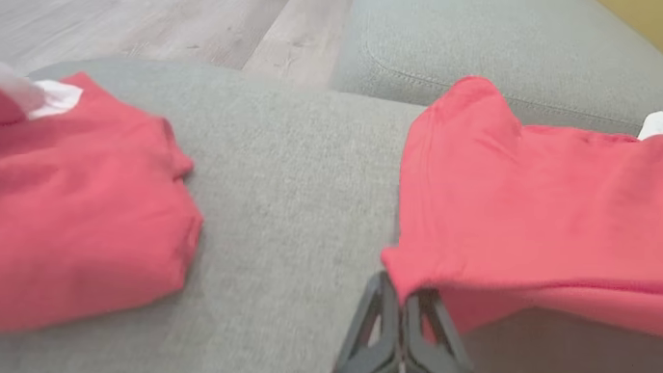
**Question:** If you measured from the camera, would pixel (62, 254) or pixel (517, 54) be closer?
**Answer:** pixel (62, 254)

**Question:** pixel (282, 63) vs pixel (443, 1), which is further away
**Answer:** pixel (282, 63)

**Question:** how far is pixel (443, 1) from pixel (517, 54) in real life
[metres]
**Answer:** 0.176

**Question:** what's the gap in depth from pixel (97, 196) to pixel (55, 96)
[metres]
**Answer:** 0.104

**Question:** Tell me the distance between pixel (14, 176) and pixel (282, 63). [metres]
**Answer:** 1.252

**Question:** Depth to pixel (14, 176), please. [metres]
**Answer:** 0.162

**Question:** What's the straight distance from pixel (97, 196) over to pixel (62, 254) (metres)?
**Answer:** 0.023

